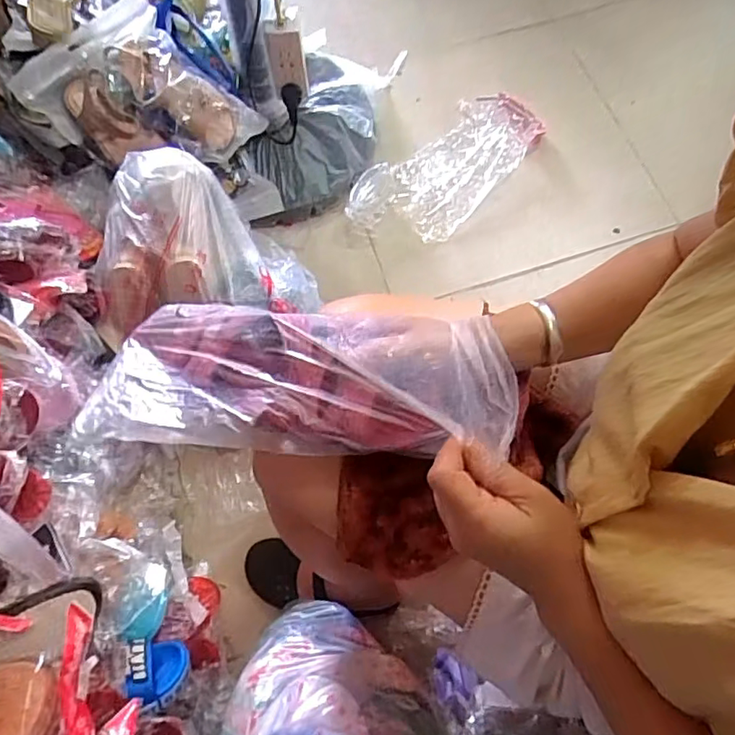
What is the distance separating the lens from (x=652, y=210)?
1.165m

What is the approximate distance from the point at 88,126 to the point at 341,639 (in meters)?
0.903

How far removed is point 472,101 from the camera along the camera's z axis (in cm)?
126.5

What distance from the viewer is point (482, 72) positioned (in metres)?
1.294

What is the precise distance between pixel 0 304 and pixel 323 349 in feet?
1.631

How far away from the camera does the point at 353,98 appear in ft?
3.894

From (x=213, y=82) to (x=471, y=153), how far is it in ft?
1.724

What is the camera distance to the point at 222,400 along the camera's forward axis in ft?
1.515

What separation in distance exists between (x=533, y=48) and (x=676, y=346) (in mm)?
1261

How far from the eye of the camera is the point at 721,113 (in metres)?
1.268

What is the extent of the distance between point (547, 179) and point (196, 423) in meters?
1.009

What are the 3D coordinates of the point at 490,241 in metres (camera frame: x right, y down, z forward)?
(0.245, -0.249, 1.135)

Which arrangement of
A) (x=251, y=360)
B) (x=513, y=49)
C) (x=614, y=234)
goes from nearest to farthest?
(x=251, y=360) < (x=614, y=234) < (x=513, y=49)

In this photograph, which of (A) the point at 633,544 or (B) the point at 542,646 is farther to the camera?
(B) the point at 542,646

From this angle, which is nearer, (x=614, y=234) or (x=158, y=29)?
(x=158, y=29)

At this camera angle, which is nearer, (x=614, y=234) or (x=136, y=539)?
(x=136, y=539)

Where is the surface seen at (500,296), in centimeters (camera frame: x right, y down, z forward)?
(25.7, -13.6, 110.4)

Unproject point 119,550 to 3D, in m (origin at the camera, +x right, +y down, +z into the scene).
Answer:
(-0.292, 0.216, 0.674)

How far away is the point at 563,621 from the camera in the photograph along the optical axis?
1.158 ft

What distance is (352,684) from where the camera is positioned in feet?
2.032

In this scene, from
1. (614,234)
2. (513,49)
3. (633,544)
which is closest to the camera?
(633,544)

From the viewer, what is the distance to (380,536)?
1.578ft

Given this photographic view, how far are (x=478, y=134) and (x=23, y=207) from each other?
34.61 inches
